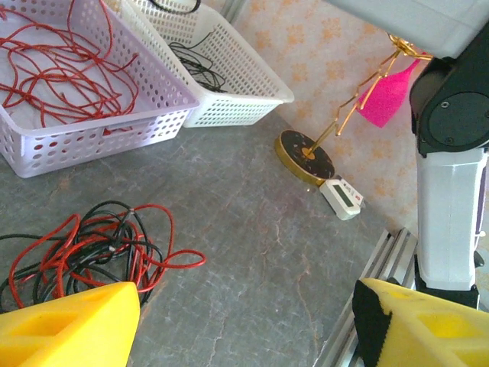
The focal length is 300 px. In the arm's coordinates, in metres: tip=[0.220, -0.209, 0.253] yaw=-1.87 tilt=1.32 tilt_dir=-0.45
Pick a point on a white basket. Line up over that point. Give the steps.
White basket: at (237, 103)
Where the gripper would land: below the picture
Error right in the picture: about 0.064 m
Error up in the picture: about 0.411 m
Picture right, in the arm's axes = (cos(yaw), sin(yaw)) = (cos(-1.87), sin(-1.87)) = (-0.295, -0.956)
Picture up, in the arm's axes = (-sin(yaw), cos(yaw)) = (0.956, -0.295)
Move = error right * picture right + error up * picture up = 0.064 * (-0.295, -0.956) + 0.411 * (0.956, -0.295) = (0.374, -0.182) m
Goal = tip + move = (0.220, -0.209) + (0.374, -0.182) = (0.594, -0.391) m
Distance to move = sqrt(0.374^2 + (-0.182)^2) = 0.416 m
Lined up to begin with (within 0.02 m)? 0.416 >= 0.02, so no
